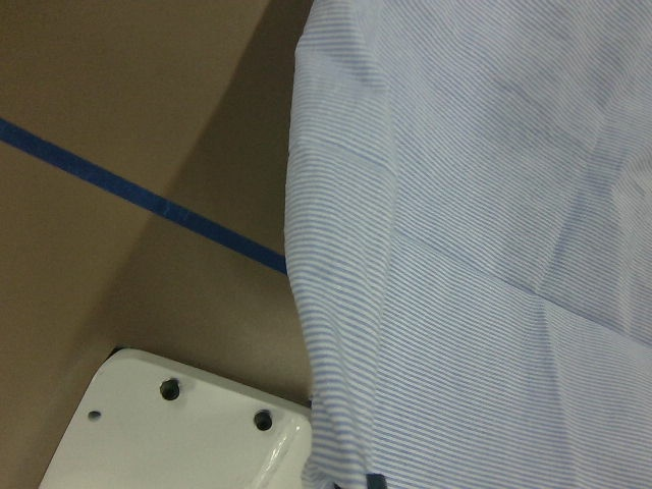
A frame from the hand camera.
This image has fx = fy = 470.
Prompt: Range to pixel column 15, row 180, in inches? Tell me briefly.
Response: Pixel column 15, row 180 sits 9.0 inches from the camera.

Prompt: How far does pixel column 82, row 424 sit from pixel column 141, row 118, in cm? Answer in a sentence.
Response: In the real scene, pixel column 141, row 118 and pixel column 82, row 424 are separated by 16.1 centimeters, point to point.

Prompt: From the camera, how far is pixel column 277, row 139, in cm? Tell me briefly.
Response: Pixel column 277, row 139 is at a depth of 26.2 centimeters.

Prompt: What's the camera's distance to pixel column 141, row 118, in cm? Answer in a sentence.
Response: The camera sees pixel column 141, row 118 at a depth of 24.3 centimeters.

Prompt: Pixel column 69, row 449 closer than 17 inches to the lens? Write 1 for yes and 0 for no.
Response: 1

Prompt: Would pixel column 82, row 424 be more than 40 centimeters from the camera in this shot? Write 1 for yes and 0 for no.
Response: 0

